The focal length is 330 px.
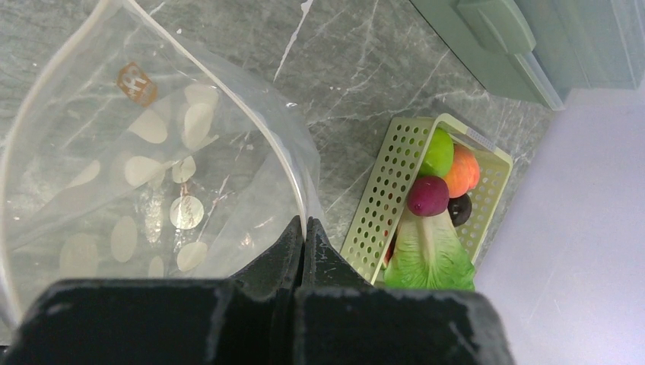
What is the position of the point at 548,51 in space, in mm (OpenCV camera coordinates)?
(274, -161, 394)

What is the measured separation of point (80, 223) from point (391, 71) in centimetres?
39.3

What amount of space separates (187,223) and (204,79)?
15.1 cm

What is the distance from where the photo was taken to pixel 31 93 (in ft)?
0.829

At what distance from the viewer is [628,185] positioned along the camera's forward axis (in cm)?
61.3

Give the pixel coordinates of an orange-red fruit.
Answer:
(465, 171)

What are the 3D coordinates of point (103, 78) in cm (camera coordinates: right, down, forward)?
(-19.1, -9.2, 28.3)

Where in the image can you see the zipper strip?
[293, 175]

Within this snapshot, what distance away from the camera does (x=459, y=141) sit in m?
0.471

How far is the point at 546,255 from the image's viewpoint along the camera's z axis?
67.5cm

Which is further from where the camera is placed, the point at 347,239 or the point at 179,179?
the point at 347,239

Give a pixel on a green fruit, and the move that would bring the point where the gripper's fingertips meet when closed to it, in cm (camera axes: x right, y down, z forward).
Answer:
(438, 152), offset (15.2, -5.8, 26.1)

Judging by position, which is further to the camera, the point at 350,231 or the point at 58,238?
the point at 350,231

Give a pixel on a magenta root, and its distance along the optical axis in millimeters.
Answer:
(428, 195), 352 millimeters

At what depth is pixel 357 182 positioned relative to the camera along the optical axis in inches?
18.00

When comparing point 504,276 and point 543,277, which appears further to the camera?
point 504,276

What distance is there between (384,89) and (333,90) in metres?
0.081

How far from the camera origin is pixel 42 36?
0.818 ft

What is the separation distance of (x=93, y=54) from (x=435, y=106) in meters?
0.429

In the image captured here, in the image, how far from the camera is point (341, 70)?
0.396 m

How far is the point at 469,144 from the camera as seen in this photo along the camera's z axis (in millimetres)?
473
